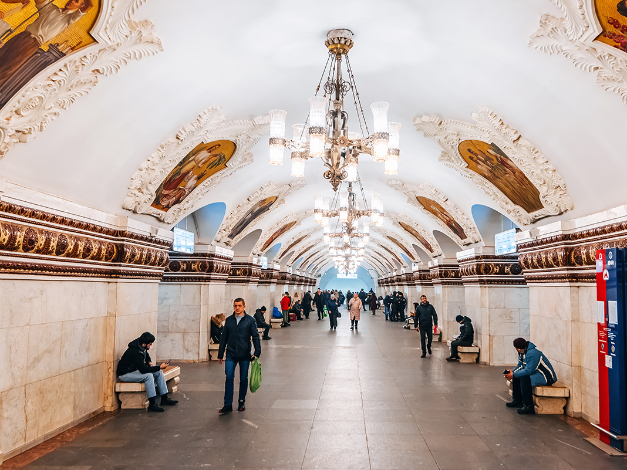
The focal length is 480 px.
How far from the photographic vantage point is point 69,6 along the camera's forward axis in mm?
3428

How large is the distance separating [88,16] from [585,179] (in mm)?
5328

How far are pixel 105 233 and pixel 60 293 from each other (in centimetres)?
109

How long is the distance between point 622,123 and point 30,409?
6385 millimetres

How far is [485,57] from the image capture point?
4.81 m

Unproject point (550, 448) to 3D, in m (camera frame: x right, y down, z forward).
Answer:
(2.43, 2.18, 4.82)

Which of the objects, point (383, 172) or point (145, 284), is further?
point (383, 172)

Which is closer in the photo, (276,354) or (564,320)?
(564,320)

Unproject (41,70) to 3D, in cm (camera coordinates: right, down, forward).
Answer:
(-218, -132, 385)

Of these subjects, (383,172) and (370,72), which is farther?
(383,172)

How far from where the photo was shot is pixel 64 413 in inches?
213

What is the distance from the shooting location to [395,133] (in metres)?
4.99

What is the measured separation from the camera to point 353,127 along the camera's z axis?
7.87 m

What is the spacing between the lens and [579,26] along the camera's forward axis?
3686 mm

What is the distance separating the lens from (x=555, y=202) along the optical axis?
626 cm

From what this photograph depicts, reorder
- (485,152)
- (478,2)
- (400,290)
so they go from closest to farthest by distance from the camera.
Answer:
(478,2)
(485,152)
(400,290)

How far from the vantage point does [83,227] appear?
5.72 m

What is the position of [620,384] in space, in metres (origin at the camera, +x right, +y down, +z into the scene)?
(3.10, 1.50, 4.74)

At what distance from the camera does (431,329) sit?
1142 centimetres

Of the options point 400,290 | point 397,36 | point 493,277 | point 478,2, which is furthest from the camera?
point 400,290

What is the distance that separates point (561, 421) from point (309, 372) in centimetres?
440

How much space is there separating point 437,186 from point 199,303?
583 cm

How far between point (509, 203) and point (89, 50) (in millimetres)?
6278
